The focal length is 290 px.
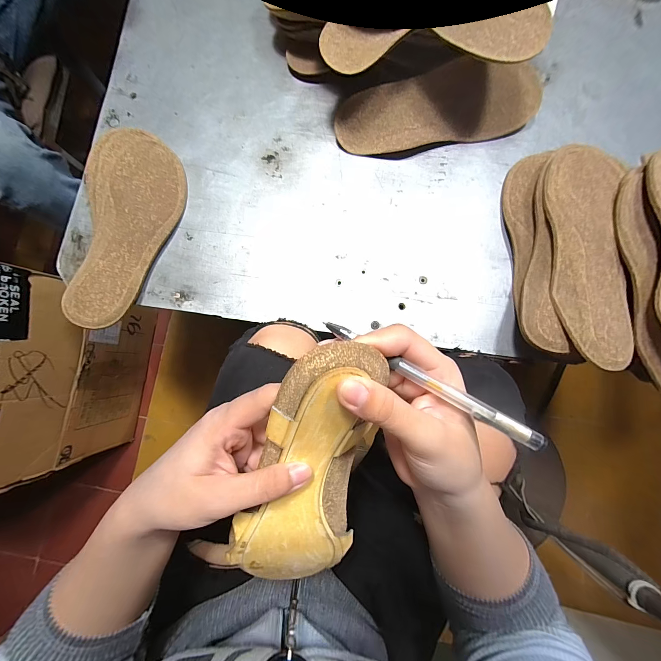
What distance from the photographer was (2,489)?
0.475m

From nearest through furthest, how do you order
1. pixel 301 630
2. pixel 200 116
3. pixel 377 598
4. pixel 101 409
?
1. pixel 301 630
2. pixel 377 598
3. pixel 200 116
4. pixel 101 409

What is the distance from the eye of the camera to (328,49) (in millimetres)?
312

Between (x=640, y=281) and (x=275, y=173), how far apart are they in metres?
0.424

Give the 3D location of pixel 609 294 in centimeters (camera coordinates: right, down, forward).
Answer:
(27.9, -3.6, 28.8)

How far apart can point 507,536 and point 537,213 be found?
0.331 meters

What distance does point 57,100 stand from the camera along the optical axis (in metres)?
0.624

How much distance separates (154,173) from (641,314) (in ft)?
1.849

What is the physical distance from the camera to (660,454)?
806mm

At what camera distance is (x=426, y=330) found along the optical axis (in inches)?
14.13

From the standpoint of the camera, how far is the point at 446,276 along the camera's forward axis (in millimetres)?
368

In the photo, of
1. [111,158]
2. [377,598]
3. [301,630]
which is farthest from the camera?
[111,158]

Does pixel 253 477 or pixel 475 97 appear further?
pixel 475 97

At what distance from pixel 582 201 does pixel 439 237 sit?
0.474 feet

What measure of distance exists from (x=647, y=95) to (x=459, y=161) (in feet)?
0.891

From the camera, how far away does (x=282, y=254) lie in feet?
1.221

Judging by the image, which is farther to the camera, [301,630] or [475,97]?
[475,97]

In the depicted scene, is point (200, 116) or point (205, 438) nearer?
point (205, 438)

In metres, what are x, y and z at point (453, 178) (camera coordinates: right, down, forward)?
(0.164, -0.202, 0.381)

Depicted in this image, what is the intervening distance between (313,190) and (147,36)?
339mm

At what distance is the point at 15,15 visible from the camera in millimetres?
521

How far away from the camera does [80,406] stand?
58.3 centimetres

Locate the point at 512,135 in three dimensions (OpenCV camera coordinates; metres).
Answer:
(0.245, -0.263, 0.387)
